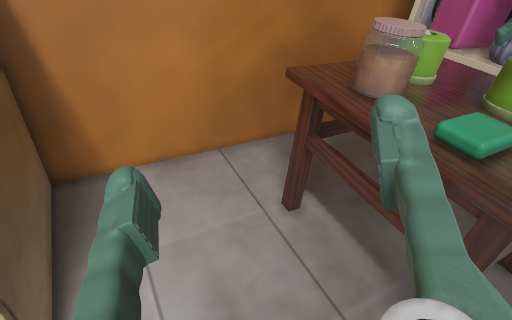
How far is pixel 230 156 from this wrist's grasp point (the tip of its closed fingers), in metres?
1.12

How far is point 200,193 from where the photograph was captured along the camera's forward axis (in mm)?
1059

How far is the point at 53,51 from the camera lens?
81.5 cm

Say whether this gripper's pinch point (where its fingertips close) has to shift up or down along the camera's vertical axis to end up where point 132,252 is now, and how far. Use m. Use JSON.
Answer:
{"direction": "down", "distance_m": 0.033}

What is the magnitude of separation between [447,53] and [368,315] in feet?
3.21

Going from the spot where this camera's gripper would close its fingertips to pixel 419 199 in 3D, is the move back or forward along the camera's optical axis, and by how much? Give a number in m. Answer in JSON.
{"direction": "back", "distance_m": 0.058}

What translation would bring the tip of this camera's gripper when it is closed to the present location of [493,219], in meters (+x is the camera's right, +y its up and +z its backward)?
(0.368, -0.093, -0.325)

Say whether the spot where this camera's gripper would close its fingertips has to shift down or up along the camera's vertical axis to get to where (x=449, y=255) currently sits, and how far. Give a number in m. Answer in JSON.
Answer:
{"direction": "down", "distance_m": 0.021}

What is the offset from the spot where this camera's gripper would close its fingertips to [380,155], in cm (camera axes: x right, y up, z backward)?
(4.0, 0.1, 4.1)

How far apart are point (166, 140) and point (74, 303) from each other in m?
0.61

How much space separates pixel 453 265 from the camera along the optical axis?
0.06 metres

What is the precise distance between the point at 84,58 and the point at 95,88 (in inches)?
3.68

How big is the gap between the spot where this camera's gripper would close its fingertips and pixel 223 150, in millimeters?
1159

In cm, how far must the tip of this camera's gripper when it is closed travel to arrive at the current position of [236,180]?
100.4

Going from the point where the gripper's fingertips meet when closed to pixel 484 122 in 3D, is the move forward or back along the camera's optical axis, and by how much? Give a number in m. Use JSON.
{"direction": "forward", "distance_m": 0.398}

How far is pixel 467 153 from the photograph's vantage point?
0.49 m

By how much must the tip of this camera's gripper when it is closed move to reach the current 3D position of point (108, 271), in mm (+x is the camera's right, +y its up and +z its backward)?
(-44, -34, 46)

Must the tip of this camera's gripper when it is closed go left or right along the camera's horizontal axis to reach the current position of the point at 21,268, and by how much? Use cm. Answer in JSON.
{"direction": "left", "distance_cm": 45.0}

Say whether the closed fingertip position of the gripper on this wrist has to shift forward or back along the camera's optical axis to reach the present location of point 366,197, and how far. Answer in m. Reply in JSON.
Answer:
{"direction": "forward", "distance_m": 0.561}

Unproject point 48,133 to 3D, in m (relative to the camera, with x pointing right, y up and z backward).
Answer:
(-0.646, 0.082, -0.926)
